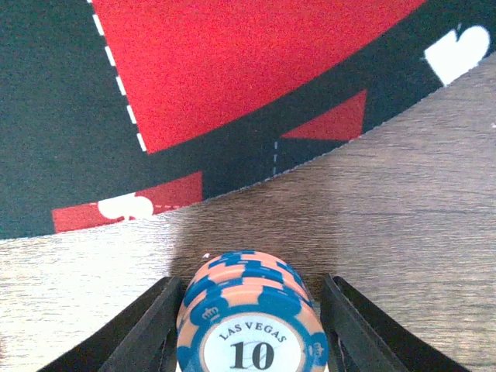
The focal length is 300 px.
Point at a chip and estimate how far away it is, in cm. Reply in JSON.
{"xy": [246, 323], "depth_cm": 7.3}
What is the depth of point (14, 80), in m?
0.078
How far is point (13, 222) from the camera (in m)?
0.088
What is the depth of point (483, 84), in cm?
7.8
